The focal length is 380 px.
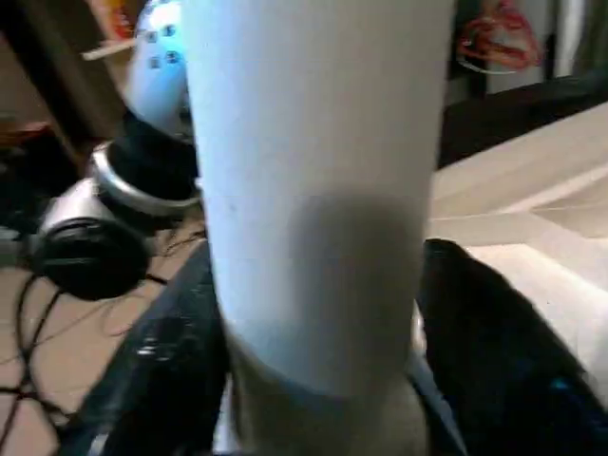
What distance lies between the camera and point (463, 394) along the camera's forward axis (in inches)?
2.82

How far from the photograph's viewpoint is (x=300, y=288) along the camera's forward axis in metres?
0.063

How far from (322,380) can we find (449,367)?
26mm

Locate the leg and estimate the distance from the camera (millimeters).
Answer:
[313,190], 56 millimeters

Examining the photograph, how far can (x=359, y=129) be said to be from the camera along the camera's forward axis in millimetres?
53

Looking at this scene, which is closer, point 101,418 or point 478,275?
point 101,418

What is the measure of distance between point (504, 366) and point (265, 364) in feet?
0.141

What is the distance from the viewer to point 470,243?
0.344m

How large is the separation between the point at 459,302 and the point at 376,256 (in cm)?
2.6

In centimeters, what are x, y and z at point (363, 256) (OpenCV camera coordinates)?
(1.0, 0.5, 6.3)

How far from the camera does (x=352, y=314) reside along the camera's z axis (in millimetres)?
67

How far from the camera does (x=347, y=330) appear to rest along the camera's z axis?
0.224ft

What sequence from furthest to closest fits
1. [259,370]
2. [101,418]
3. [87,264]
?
[87,264] → [259,370] → [101,418]

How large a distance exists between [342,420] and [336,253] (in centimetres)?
4.2

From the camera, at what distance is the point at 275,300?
0.065 metres

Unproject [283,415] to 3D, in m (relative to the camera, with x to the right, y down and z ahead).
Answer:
(-0.005, 0.039, 0.078)

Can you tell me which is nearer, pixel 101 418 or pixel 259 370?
pixel 101 418

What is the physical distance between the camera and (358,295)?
6.6 cm
